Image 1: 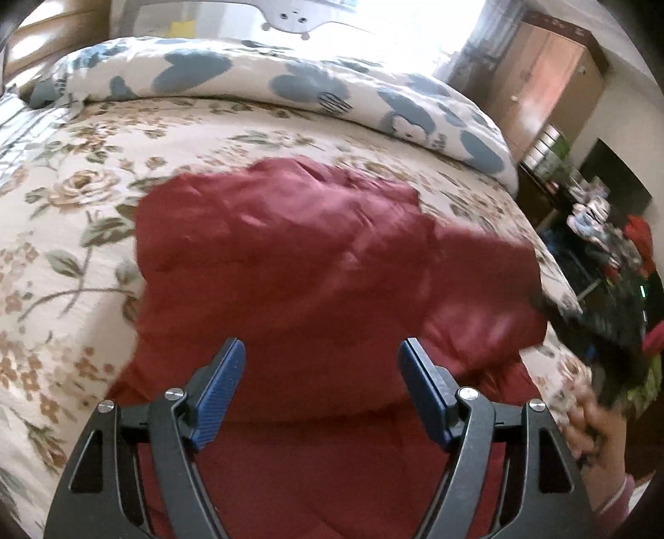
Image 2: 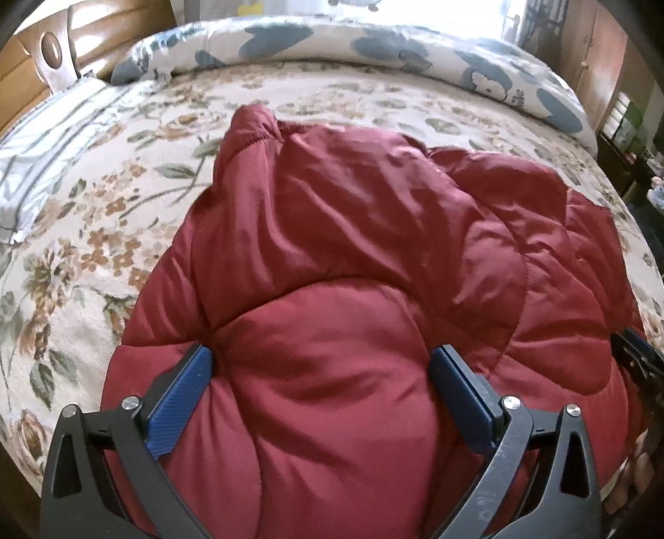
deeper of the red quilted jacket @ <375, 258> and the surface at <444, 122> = the surface at <444, 122>
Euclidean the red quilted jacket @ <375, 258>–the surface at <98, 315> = 246 mm
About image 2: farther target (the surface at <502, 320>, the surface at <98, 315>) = the surface at <98, 315>
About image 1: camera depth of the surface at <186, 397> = 68 mm
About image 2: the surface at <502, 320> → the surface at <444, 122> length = 452 mm
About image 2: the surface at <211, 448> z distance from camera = 74 mm
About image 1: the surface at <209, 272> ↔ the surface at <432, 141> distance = 858 mm
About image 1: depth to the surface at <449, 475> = 44 mm
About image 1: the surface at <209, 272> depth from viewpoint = 161 mm
